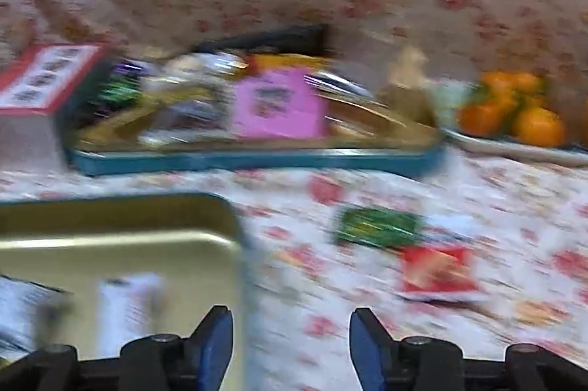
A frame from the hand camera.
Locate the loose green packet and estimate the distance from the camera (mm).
x=375, y=225, 304 millimetres
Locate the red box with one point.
x=34, y=90
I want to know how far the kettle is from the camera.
Not in frame
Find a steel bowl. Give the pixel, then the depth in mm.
Not in view
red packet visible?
Yes
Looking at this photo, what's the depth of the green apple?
Not visible
